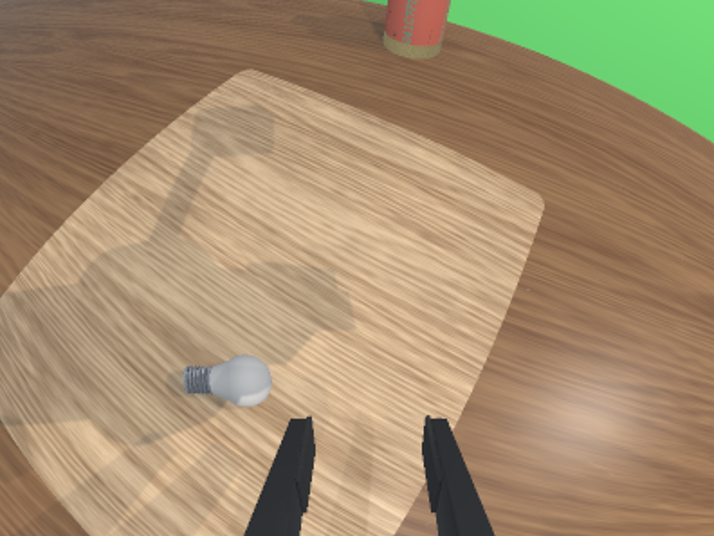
farther target (the point at column 540, row 83, the bulb near column 231, row 379)	the point at column 540, row 83
larger camera distance the point at column 660, row 18 or the point at column 127, row 489	the point at column 660, row 18
nearest to cam (the point at column 251, row 18|the point at column 471, row 278)	the point at column 471, row 278
larger camera distance the point at column 323, row 354 or the point at column 435, row 38	the point at column 435, row 38
estimated 3D distance, the point at column 323, row 354 to the bulb near column 231, row 379	2 inches
